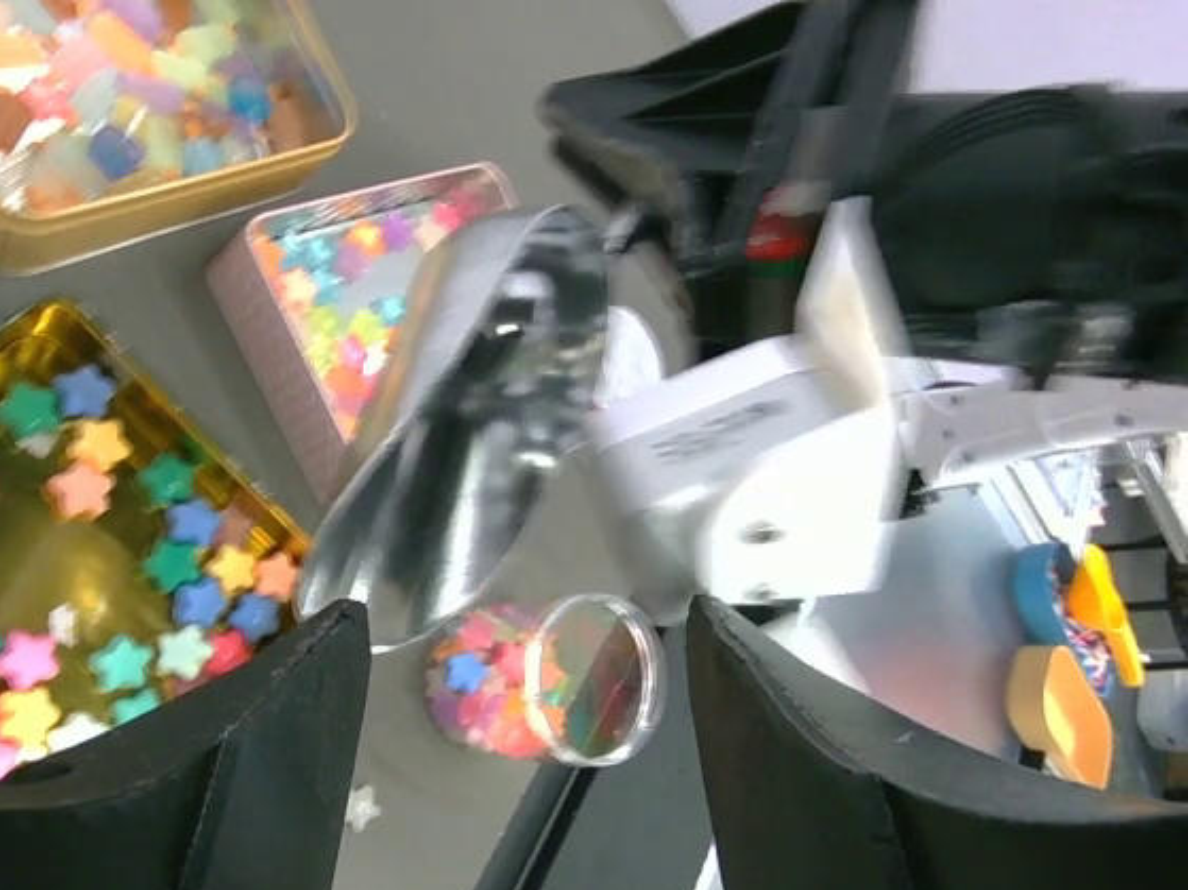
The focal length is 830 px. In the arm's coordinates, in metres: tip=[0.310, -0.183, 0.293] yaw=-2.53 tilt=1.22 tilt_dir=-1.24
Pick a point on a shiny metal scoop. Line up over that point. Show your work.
Shiny metal scoop: at (468, 425)
Going straight down, the gripper lands at: (160, 677)
Gap right in the picture: about 0.009 m
Gap up in the picture: about 0.048 m
Picture right, in the arm's axes = (cos(yaw), sin(yaw)) = (cos(-2.53), sin(-2.53)) = (-0.819, -0.574)
Picture up, in the arm's axes = (-sin(yaw), cos(yaw)) = (0.574, -0.819)
Move = gap right * picture right + gap up * picture up = 0.009 * (-0.819, -0.574) + 0.048 * (0.574, -0.819) = (0.020, -0.044) m
Goal = tip + move = (0.310, -0.183) + (0.020, -0.044) = (0.330, -0.227) m
Distance to move = sqrt(0.020^2 + (-0.044)^2) = 0.048 m
Lined up already (within 0.02 m)? 0.048 >= 0.02, so no
